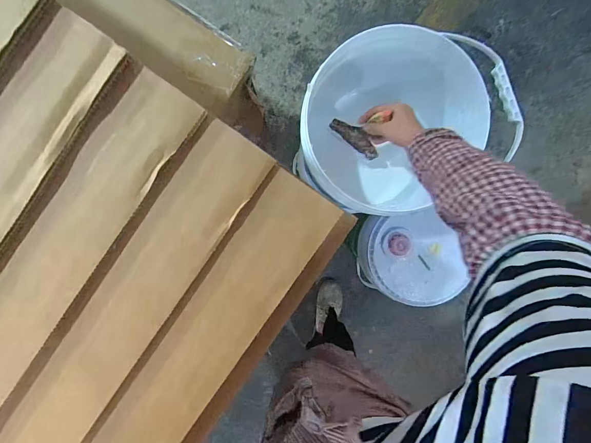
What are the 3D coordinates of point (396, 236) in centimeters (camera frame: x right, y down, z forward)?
(27.4, 4.1, 86.3)

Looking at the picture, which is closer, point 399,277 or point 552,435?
point 552,435

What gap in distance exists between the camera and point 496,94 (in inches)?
22.19

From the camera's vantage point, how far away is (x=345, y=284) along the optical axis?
134.4cm

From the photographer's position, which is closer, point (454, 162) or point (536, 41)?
point (454, 162)

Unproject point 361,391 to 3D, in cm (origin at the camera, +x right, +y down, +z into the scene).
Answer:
(10.3, 26.6, 49.9)

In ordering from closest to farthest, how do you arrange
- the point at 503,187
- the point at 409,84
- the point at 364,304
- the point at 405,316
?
1. the point at 503,187
2. the point at 409,84
3. the point at 405,316
4. the point at 364,304

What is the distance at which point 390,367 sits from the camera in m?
1.249

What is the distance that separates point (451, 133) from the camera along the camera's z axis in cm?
45.7

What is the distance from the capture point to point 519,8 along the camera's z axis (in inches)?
50.63

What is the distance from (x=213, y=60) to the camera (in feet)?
1.788

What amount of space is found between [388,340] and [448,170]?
1.016 m

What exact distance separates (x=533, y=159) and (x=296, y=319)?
3.992ft

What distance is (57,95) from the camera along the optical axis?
0.421 feet

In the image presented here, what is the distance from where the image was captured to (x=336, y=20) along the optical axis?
1.290m

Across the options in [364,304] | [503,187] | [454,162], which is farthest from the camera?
[364,304]

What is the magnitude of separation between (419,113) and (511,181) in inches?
14.06

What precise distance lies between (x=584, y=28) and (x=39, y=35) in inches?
69.81

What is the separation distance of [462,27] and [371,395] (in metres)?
1.521

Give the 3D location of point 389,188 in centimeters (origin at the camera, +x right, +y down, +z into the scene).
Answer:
(22.1, -7.6, 75.0)

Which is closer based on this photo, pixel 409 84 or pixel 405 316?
pixel 409 84

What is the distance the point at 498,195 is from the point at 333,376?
0.416 m

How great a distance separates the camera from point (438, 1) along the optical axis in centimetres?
133.0
